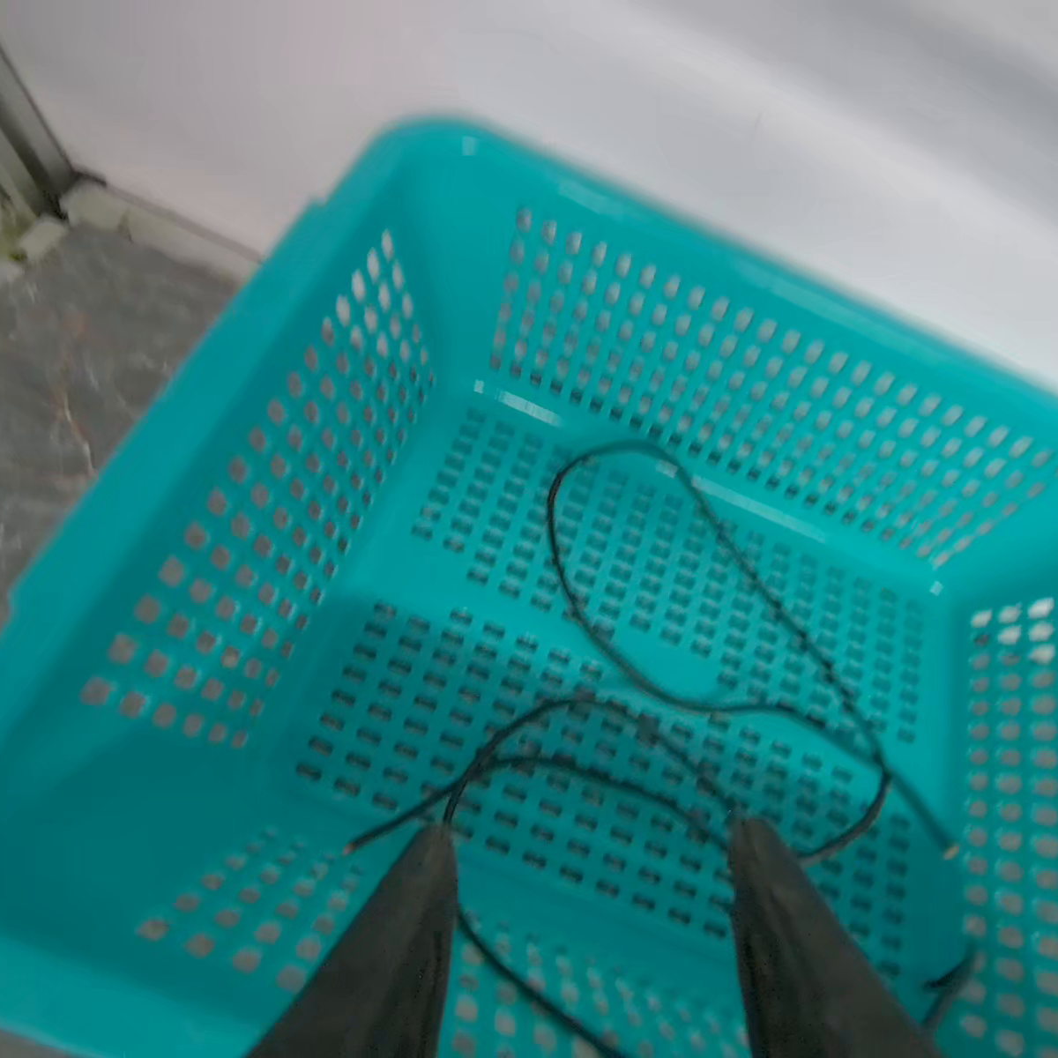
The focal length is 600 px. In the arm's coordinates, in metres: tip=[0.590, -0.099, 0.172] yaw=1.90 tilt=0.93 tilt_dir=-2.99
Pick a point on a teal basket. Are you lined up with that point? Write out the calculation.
Teal basket: at (286, 622)
Going straight down, the gripper lands at: (484, 842)
Offset right in the picture ≈ -0.079 m
Offset up in the picture ≈ 0.068 m
Picture right, in the arm's axes = (cos(yaw), sin(yaw)) = (cos(1.90), sin(1.90)) = (-0.323, 0.946)
Picture up, in the arm's axes = (-sin(yaw), cos(yaw)) = (-0.946, -0.323)
Move = offset right × picture right + offset up × picture up = -0.079 × (-0.323, 0.946) + 0.068 × (-0.946, -0.323) = (-0.039, -0.097) m
New position = tip + move = (0.590, -0.099) + (-0.039, -0.097) = (0.551, -0.196) m
Distance to move = √((-0.039)² + (-0.097)²) = 0.105 m
Lined up (within 0.02 m)? 0.105 ≥ 0.02, so no
